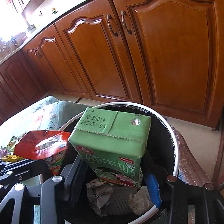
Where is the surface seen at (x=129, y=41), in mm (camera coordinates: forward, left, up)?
(544, -78, 317)

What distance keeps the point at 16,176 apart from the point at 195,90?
671 mm

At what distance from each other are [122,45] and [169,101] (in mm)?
379

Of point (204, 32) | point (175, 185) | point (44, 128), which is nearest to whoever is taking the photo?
point (175, 185)

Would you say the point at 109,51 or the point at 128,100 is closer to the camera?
the point at 109,51

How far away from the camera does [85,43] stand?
68.8 cm

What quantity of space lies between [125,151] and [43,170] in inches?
4.43

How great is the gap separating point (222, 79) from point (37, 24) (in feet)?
5.710

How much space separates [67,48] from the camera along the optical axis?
0.795m

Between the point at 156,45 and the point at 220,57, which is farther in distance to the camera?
the point at 156,45

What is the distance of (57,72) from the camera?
1092mm

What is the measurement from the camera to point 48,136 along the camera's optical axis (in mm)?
141

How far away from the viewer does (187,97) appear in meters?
0.587

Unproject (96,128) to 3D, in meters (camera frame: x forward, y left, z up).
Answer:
(0.085, 0.010, -0.011)

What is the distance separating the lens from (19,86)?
1.301m

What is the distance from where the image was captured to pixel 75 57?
824mm

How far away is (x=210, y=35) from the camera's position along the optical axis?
326 mm
